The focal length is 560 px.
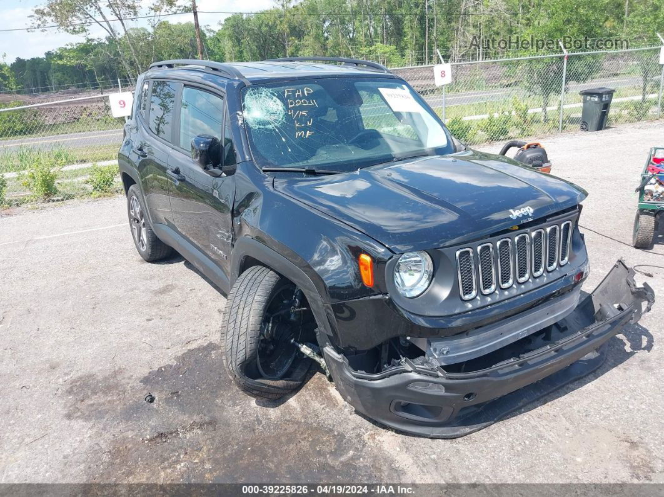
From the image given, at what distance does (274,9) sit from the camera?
188 feet

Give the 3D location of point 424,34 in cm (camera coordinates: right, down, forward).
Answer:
(895, -2068, 5447)

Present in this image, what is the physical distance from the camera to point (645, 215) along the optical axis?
17.9ft

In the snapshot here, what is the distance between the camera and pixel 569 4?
15148 millimetres

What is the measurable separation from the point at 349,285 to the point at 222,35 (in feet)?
212

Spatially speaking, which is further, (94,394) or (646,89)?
(646,89)

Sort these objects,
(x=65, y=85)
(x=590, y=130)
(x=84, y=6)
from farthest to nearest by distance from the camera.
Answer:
(x=65, y=85) > (x=84, y=6) > (x=590, y=130)

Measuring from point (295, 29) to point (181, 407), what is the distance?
57611 mm

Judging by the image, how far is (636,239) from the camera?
5.58 meters

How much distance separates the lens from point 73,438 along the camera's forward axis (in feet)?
11.1

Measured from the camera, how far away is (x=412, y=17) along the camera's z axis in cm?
5341

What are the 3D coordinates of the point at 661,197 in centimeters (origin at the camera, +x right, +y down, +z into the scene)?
(309, -47, 530)

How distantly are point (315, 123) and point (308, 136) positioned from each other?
142mm

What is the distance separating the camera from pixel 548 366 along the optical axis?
9.49 feet

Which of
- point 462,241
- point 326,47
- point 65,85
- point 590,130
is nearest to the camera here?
point 462,241

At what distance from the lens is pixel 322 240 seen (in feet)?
9.46

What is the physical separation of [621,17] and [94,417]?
38.6 metres

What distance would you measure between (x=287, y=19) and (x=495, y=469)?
190 ft

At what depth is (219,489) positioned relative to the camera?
2.89 m

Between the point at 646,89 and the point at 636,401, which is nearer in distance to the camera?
the point at 636,401

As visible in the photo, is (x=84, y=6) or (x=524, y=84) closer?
(x=524, y=84)

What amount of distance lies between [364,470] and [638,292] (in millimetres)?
1901

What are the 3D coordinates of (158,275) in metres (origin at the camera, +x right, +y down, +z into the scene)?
(-1.84, 0.28, 5.98)
